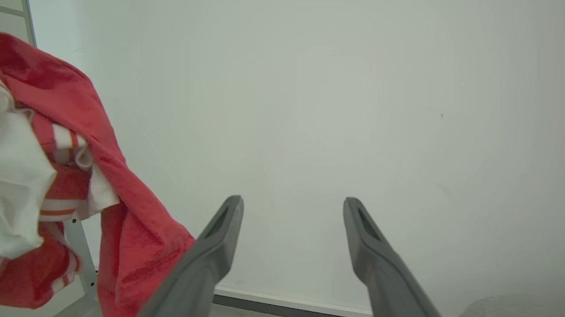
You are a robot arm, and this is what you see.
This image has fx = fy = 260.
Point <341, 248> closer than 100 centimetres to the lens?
yes
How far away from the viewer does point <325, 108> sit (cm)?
around 60.4 centimetres
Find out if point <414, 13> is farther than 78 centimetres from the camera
no
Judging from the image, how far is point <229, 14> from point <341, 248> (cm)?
around 64.4 centimetres
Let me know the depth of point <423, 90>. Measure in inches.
around 20.8 inches
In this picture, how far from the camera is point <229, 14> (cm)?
around 64.5 centimetres
